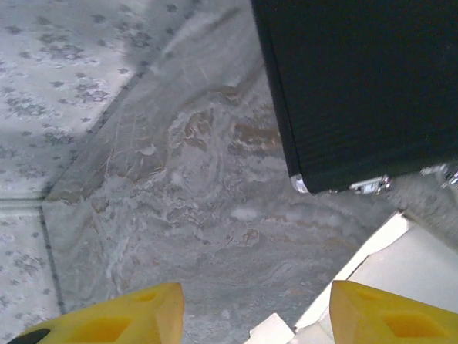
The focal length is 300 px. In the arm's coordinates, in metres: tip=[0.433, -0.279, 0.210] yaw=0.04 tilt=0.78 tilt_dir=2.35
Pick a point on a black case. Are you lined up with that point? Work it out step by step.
Black case: at (381, 83)
Where the gripper would land if it went straight down: (378, 248)
Error right in the picture ≈ 0.018 m
Error up in the picture ≈ 0.106 m
Picture right, in the arm's axes = (cos(yaw), sin(yaw)) = (cos(0.04), sin(0.04)) = (0.999, 0.040)
Picture up, in the arm's axes = (-sin(yaw), cos(yaw)) = (-0.040, 0.999)
Move = error right · picture right + error up · picture up = 0.018 · (0.999, 0.040) + 0.106 · (-0.040, 0.999) = (0.014, 0.107) m
New position = tip + move = (0.433, -0.279) + (0.014, 0.107) = (0.447, -0.172) m
Distance to move = √(0.014² + 0.107²) = 0.108 m
Lined up (within 0.02 m)? 0.108 ≥ 0.02, so no
